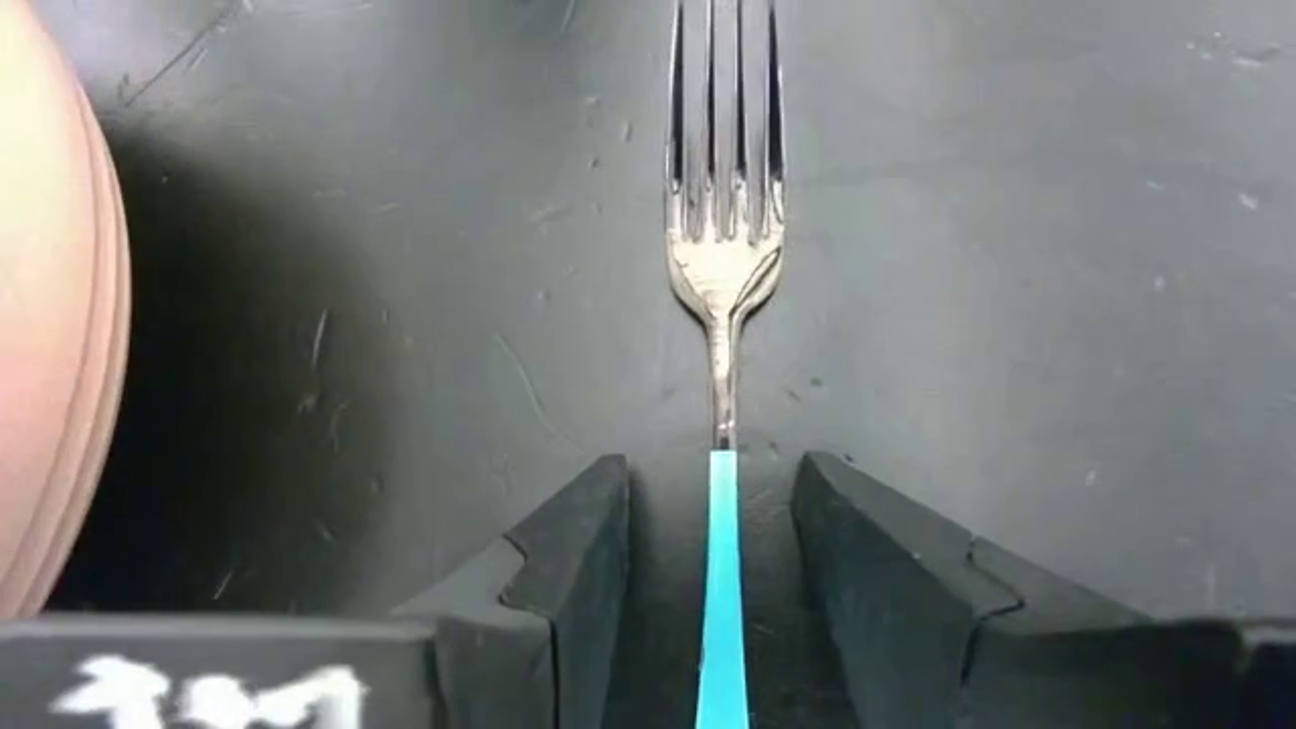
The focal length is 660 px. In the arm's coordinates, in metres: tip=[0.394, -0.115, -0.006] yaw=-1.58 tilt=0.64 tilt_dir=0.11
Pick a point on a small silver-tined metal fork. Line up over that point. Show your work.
Small silver-tined metal fork: pixel (723, 241)
Where the gripper would land: (712, 477)
Error right in the picture ≈ 0.003 m
Error up in the picture ≈ 0.039 m
Picture right, in the arm's axes = (cos(yaw), sin(yaw)) = (cos(-1.58), sin(-1.58)) = (-0.009, -1.000)
Picture up, in the arm's axes = (-sin(yaw), cos(yaw)) = (1.000, -0.009)
Move = error right × picture right + error up × picture up = 0.003 × (-0.009, -1.000) + 0.039 × (1.000, -0.009) = (0.039, -0.003) m
New position = tip + move = (0.394, -0.115) + (0.039, -0.003) = (0.433, -0.118) m
Distance to move = √(0.039² + (-0.003)²) = 0.039 m
Lined up already (within 0.02 m)? 0.039 ≥ 0.02, so no
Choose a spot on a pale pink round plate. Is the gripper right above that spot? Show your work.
Pale pink round plate: pixel (49, 322)
Where the gripper would land: (712, 477)
Error right in the picture ≈ -0.090 m
Error up in the picture ≈ 0.017 m
Picture right, in the arm's axes = (cos(yaw), sin(yaw)) = (cos(-1.58), sin(-1.58)) = (-0.009, -1.000)
Picture up, in the arm's axes = (-sin(yaw), cos(yaw)) = (1.000, -0.009)
Move = error right × picture right + error up × picture up = -0.090 × (-0.009, -1.000) + 0.017 × (1.000, -0.009) = (0.018, 0.090) m
New position = tip + move = (0.394, -0.115) + (0.018, 0.090) = (0.412, -0.025) m
Distance to move = √(0.018² + 0.090²) = 0.092 m
Lined up (within 0.02 m)? 0.092 ≥ 0.02, so no
